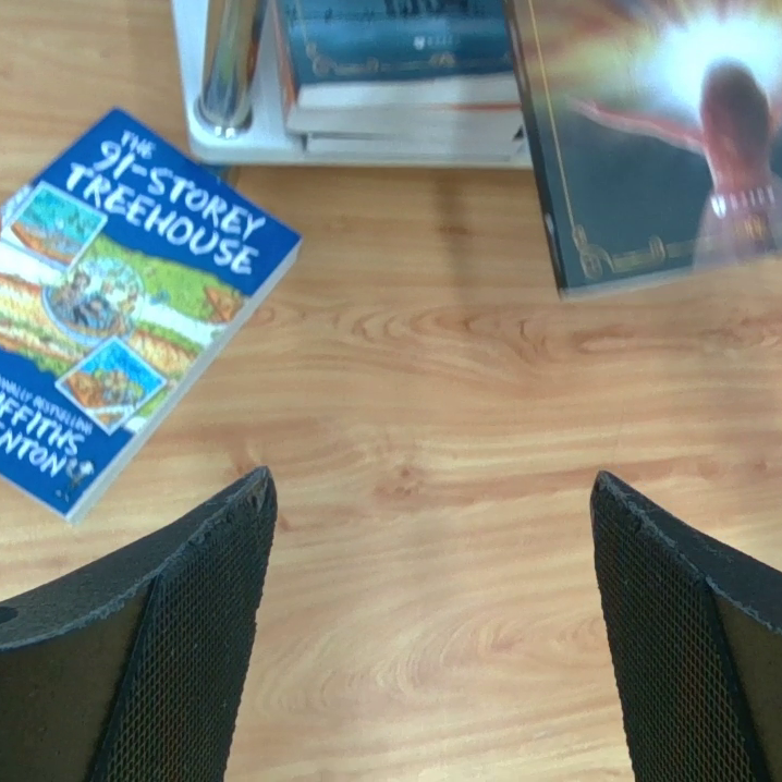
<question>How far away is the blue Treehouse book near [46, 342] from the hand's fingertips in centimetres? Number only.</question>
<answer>28.7</answer>
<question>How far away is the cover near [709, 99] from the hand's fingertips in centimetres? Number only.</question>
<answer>19.7</answer>
